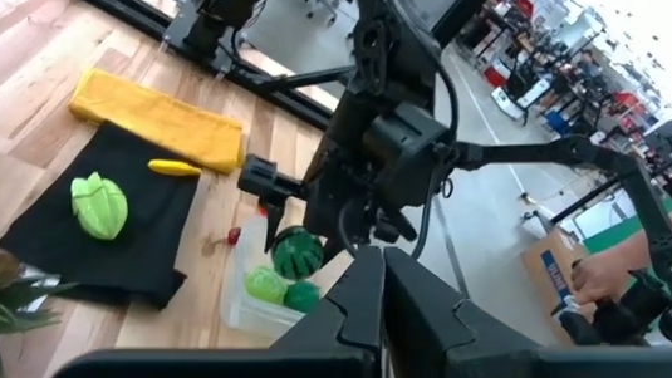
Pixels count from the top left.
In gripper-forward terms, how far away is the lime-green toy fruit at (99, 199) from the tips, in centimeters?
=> 30.5 cm
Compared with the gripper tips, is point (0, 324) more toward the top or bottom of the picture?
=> bottom
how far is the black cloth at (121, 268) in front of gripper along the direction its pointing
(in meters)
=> 0.275 m
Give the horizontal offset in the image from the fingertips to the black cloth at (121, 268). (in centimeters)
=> left by 25.3 cm
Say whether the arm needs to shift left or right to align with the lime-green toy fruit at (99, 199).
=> left
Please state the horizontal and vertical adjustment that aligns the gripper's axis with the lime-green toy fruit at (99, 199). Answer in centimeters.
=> left by 27.9 cm, down by 9.3 cm
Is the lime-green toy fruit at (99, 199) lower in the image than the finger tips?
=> no
